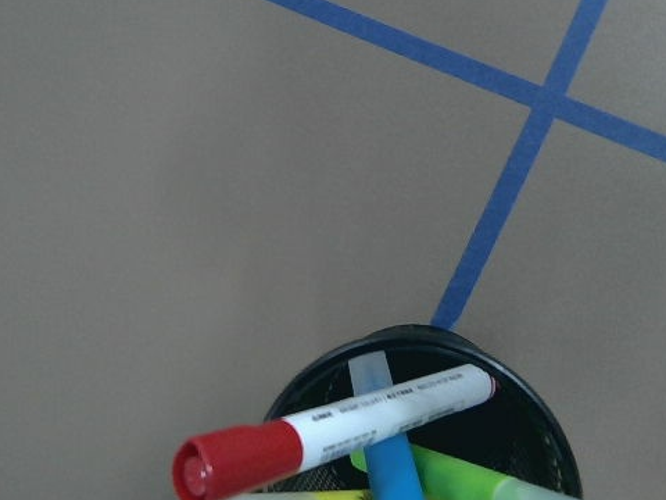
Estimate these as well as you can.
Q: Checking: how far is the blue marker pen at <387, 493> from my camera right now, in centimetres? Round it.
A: Around 16 centimetres.
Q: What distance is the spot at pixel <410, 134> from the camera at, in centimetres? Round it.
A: It's about 27 centimetres away.
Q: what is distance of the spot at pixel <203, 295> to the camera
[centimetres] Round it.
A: Around 28 centimetres.
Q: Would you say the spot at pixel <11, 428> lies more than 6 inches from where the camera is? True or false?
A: True
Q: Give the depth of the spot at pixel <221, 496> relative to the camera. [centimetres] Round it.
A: The depth is 13 centimetres.
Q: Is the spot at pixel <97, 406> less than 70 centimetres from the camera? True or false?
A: True
